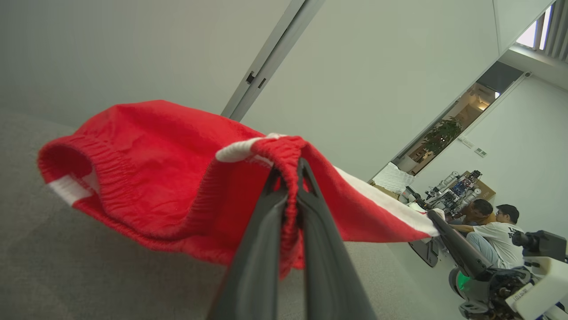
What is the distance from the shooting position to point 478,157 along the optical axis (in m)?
2.945

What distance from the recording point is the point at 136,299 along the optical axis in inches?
6.23

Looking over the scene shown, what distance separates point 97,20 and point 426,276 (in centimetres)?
188.3

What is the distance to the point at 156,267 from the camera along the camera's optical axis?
0.603 ft

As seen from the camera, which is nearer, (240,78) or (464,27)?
(240,78)

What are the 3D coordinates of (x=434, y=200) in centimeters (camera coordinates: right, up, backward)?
(179.0, -55.0, -252.2)

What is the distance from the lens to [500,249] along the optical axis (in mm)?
1808

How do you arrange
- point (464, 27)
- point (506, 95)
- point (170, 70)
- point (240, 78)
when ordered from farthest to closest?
point (506, 95), point (464, 27), point (240, 78), point (170, 70)

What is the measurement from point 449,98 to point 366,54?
568 millimetres

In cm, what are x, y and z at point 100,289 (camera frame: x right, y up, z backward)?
(-13.2, -9.8, -14.9)

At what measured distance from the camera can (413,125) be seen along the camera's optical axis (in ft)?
3.208

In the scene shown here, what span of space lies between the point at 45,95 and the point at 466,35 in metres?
1.166

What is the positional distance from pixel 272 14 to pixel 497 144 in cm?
378.4

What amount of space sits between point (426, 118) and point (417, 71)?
0.313m

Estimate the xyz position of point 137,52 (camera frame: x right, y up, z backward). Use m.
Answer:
(-0.281, 0.197, -0.409)

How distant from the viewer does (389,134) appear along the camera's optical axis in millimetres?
956

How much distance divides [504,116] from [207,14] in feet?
13.309

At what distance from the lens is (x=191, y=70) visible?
49.1 centimetres

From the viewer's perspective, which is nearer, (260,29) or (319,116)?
(260,29)

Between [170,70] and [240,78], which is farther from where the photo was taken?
[240,78]

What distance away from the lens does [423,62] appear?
732 mm

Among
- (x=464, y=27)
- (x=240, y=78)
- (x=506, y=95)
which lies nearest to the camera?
(x=240, y=78)

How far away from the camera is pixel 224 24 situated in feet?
1.494
